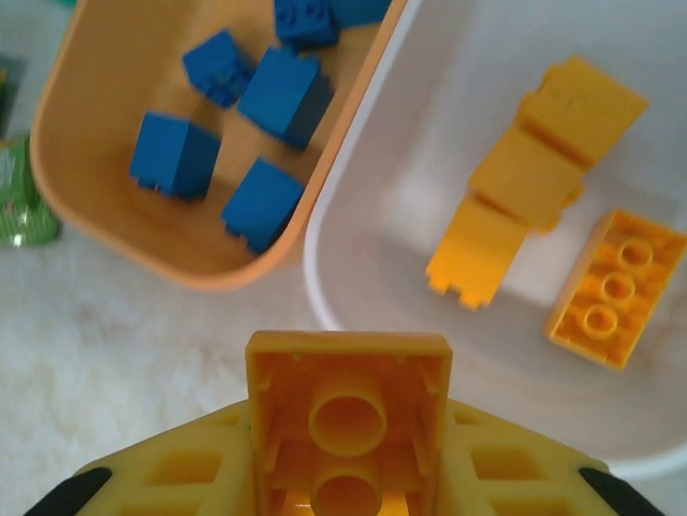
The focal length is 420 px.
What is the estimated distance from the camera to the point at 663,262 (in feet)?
0.578

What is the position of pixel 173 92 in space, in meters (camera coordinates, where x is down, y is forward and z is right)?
(-0.109, 0.269, -0.109)

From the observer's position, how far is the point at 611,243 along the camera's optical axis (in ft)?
0.606

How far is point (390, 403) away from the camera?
0.071m

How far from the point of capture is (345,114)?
0.173 meters

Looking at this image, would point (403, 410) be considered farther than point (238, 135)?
No

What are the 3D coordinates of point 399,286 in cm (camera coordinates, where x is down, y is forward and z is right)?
(1.3, 22.7, 3.0)

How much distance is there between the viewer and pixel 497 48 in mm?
219

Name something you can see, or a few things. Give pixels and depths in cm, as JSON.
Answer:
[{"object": "white tray", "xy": [319, 247], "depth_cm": 17.6}]

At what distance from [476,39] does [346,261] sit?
0.447ft

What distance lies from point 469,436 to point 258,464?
35 mm

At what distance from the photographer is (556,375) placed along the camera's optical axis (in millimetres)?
205

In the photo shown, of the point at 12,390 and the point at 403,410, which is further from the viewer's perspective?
the point at 12,390

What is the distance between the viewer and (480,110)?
220mm

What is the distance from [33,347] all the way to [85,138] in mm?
159

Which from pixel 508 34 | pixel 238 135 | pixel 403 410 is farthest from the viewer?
pixel 238 135

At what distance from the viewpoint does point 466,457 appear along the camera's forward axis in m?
0.066

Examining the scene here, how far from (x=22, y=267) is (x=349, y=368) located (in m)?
0.329
